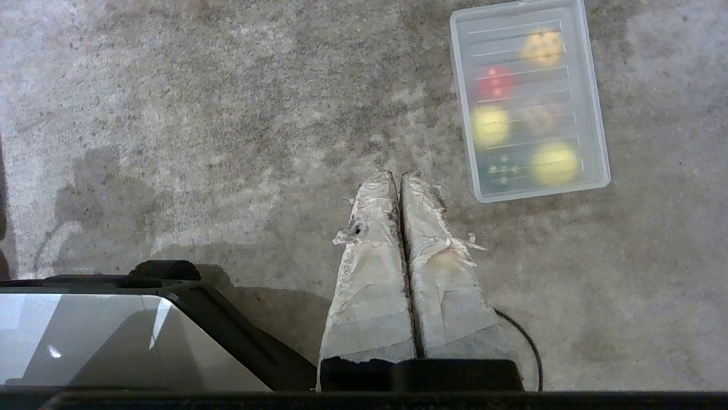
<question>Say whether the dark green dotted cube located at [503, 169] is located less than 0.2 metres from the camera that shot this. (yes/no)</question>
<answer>No.</answer>
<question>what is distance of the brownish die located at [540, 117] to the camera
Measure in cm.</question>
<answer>52.9 centimetres, roughly.</answer>
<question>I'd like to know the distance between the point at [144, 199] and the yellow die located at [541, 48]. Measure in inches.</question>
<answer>It comes to 26.6 inches.</answer>
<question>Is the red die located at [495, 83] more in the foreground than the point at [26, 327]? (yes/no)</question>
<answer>No.</answer>
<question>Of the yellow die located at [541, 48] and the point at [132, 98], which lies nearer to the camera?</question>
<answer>The yellow die located at [541, 48] is closer.</answer>
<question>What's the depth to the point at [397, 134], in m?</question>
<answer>0.596 metres or so.</answer>
